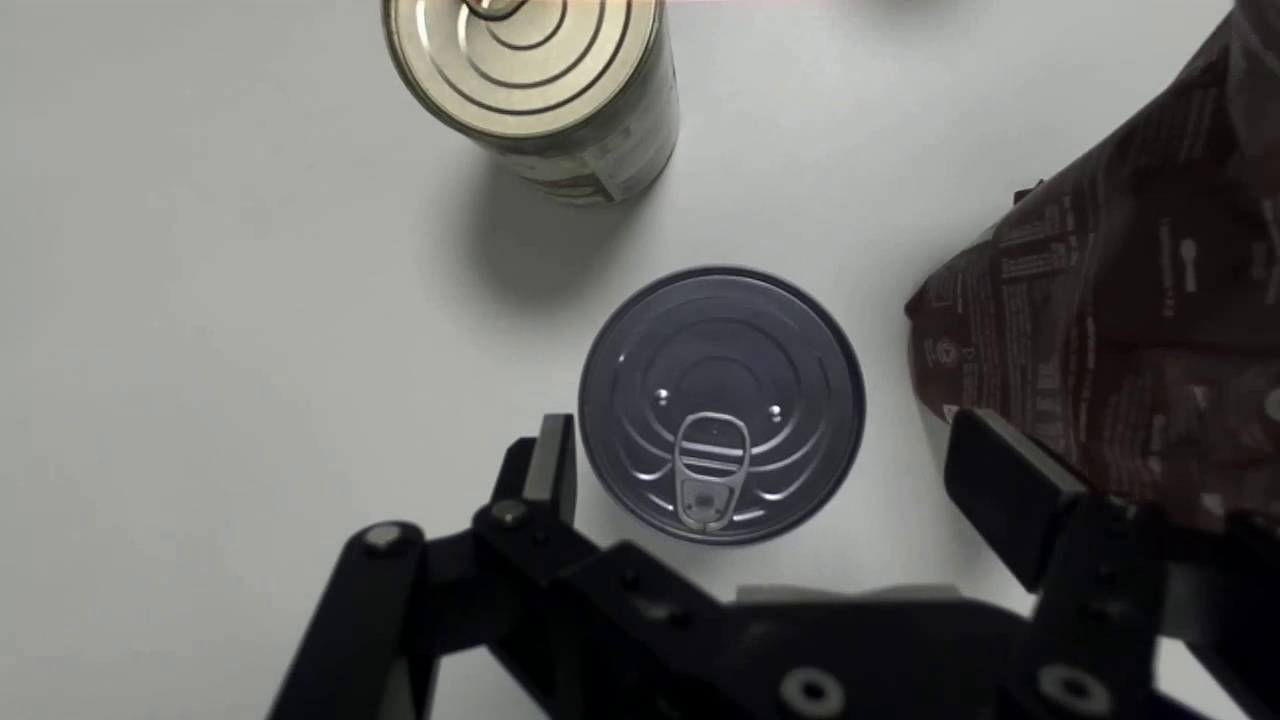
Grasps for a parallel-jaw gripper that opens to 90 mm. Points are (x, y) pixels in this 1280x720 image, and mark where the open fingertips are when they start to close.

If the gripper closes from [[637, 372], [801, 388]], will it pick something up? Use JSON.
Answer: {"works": false, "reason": "too_narrow"}

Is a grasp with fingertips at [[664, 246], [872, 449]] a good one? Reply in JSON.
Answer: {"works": true}

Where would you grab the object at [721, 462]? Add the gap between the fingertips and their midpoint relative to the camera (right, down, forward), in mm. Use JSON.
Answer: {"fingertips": [[571, 404], [870, 386]], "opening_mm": 90, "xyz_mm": [26, 11, 207]}

